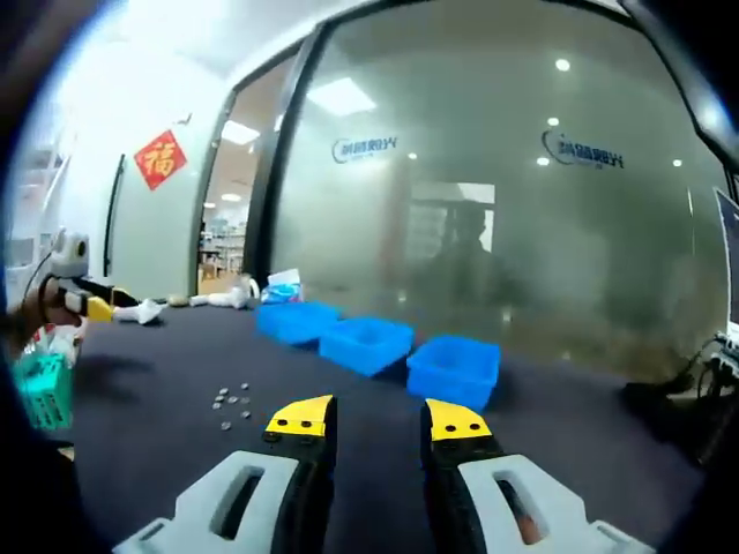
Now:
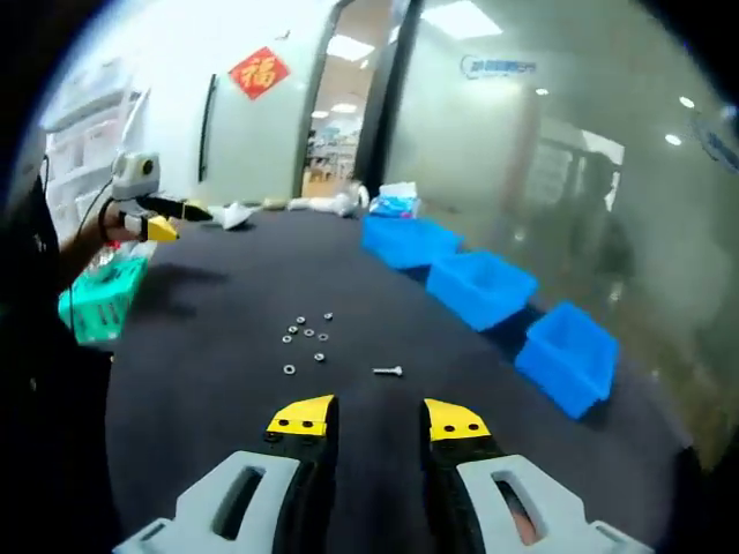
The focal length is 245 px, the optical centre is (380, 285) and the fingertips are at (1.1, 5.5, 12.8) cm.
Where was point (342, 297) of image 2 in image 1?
[252, 371]
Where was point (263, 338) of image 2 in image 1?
[196, 409]
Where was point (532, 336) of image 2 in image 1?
[415, 365]
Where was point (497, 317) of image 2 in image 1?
[384, 362]
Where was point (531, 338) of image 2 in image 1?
[414, 367]
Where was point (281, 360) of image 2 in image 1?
[215, 422]
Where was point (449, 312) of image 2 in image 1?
[343, 367]
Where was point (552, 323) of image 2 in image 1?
[430, 351]
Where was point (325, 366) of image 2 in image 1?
[252, 420]
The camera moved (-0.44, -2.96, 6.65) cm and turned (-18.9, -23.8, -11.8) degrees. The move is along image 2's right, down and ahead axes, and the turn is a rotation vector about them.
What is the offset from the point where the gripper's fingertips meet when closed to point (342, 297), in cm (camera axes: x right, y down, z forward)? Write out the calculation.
Same point in image 1: (252, 371)
Lens distortion: too large to triangulate
Estimated depth ≈ 30.6 cm
Right of the camera = (x - centre x) × depth / focal length = (342 - 380) × 30.6 / 245 = -4.7 cm
Down from the camera = (y - centre y) × depth / focal length = (297 - 285) × 30.6 / 245 = 1.5 cm
From the fingertips = (right, down, depth) - fingertips = (-4.7, 1.5, 30.6) - (1.1, 5.5, 12.8) = (-5.8, -4.0, 17.8) cm
Would the fingertips close on that exact spot? no
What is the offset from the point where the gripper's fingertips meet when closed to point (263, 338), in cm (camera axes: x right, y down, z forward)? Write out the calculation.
Same point in image 1: (196, 409)
Lens distortion: too large to triangulate
Estimated depth ≈ 21.6 cm
Right of the camera ≈ -11.4 cm
Down from the camera ≈ 5.2 cm
From the fingertips = (right, down, depth) - fingertips = (-11.4, 5.2, 21.6) - (1.1, 5.5, 12.8) = (-12.5, -0.3, 8.8) cm
Would the fingertips close on that exact spot? no
